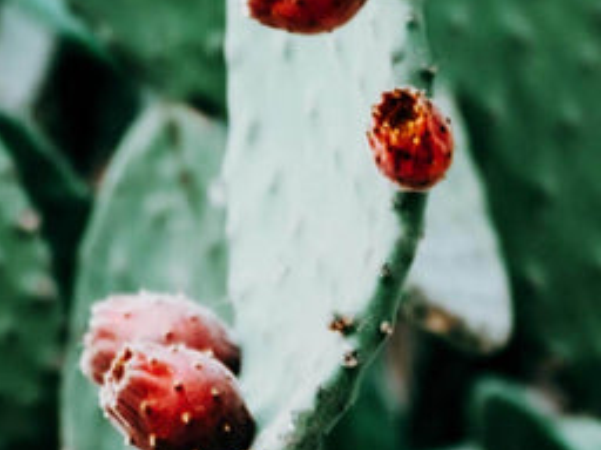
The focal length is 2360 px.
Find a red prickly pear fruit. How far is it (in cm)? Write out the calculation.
Position in the image: (153, 329)
Opposite edges: (88, 329), (226, 329)
Size in the image = 226 - 88 = 138 px
True size ≈ 6.3 cm
Distance = focal length * true size / size in the image = 2360 * 6.3 / 138 = 107.7 cm
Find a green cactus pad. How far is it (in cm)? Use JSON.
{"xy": [315, 209], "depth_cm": 109.5}
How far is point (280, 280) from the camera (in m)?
1.09
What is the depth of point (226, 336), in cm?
109.9
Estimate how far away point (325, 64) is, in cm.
111.9
